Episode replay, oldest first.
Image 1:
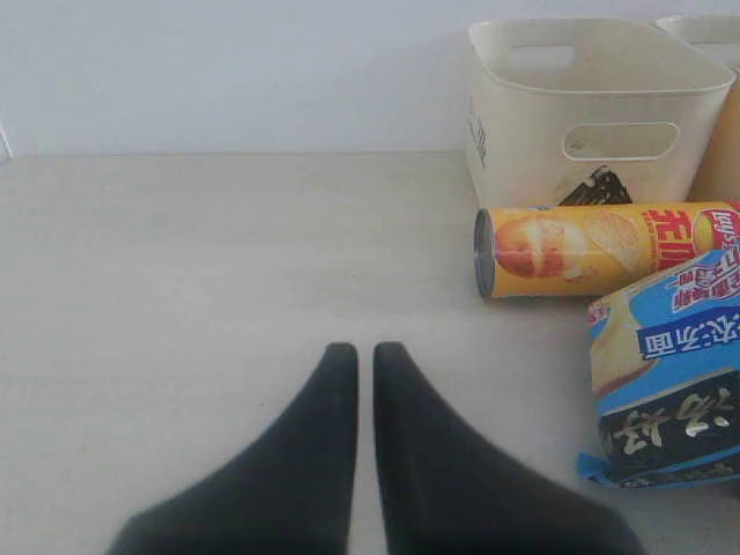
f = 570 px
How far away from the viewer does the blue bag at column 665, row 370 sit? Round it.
27 centimeters
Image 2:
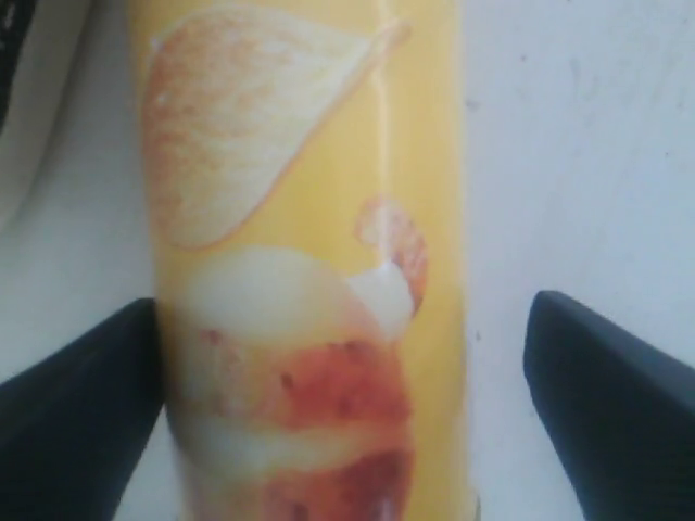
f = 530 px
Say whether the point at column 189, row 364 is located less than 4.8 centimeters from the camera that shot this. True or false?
false
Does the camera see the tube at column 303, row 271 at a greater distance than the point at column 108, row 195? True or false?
false
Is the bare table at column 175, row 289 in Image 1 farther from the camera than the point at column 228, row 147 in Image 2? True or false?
true
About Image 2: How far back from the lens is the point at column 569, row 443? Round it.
11 centimeters
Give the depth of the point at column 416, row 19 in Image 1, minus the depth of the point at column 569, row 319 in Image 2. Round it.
49 centimeters
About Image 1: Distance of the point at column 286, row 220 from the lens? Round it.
55 centimeters
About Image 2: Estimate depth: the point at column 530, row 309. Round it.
15 centimeters
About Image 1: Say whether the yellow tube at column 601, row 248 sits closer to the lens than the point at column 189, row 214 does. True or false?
true
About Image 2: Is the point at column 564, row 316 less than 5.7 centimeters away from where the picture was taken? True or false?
false
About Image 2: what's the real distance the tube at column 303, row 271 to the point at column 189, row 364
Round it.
3 centimeters
